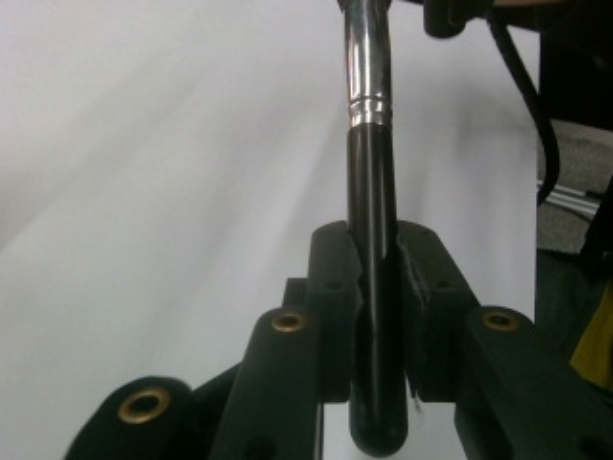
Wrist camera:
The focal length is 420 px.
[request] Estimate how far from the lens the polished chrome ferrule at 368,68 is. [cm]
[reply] 9.9 centimeters
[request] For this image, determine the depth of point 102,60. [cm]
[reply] 34.7 centimeters
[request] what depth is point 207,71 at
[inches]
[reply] 13.6 inches
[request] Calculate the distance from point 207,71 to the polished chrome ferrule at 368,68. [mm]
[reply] 280 millimeters
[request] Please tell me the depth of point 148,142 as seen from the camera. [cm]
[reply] 28.7 centimeters
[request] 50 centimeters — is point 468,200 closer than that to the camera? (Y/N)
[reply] Y
